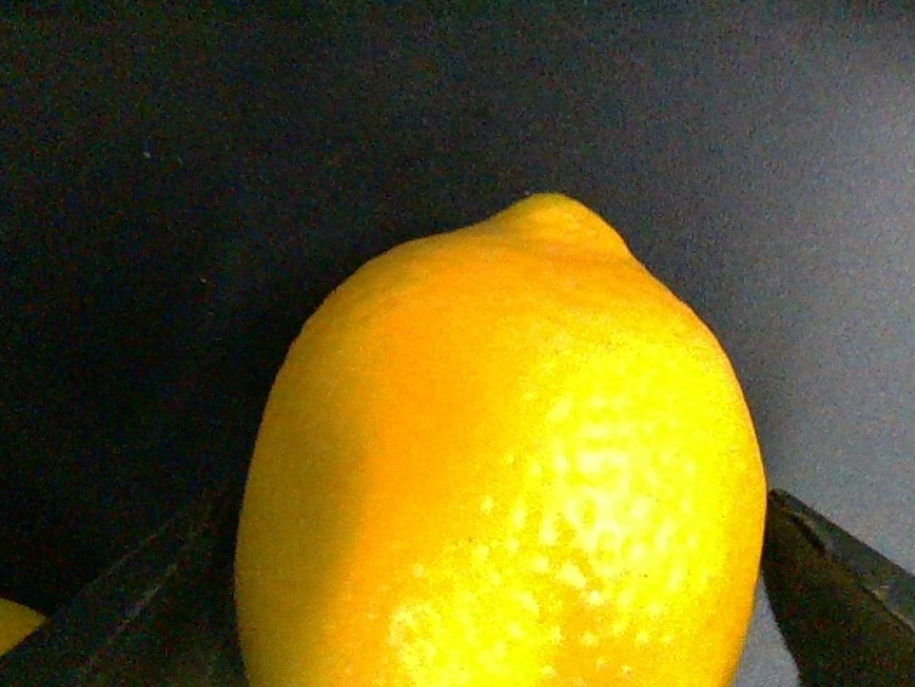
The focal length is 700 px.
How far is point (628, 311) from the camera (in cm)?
7.1
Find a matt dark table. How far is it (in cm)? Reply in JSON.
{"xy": [147, 192], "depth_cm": 12.3}
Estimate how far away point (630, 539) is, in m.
0.064
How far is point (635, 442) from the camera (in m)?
0.065
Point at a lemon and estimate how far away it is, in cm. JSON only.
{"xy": [509, 450], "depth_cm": 6.4}
